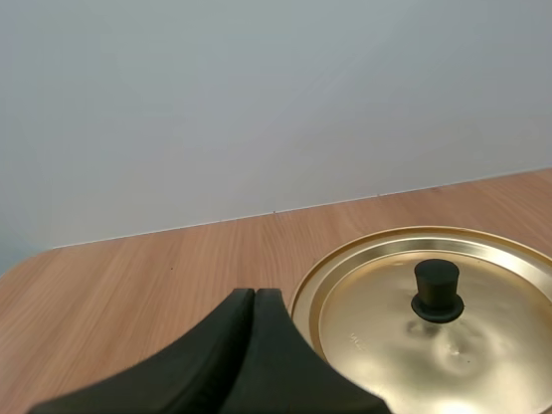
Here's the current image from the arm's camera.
distance between the spot at (429, 86) and the black knob located at (438, 291) = 314 millimeters
camera-to-black knob located at (438, 291) distance = 197 millimeters
camera depth of the spot at (78, 1) = 387 millimeters
nearest to cam (the spot at (343, 167)|the spot at (255, 51)) = The spot at (255, 51)
viewer distance to the spot at (138, 199) = 493 millimeters
depth reading for the spot at (429, 86) = 435 millimeters
depth reading for the spot at (281, 243) = 436 millimeters
sensor-to-spot at (3, 168) distance = 467 millimeters
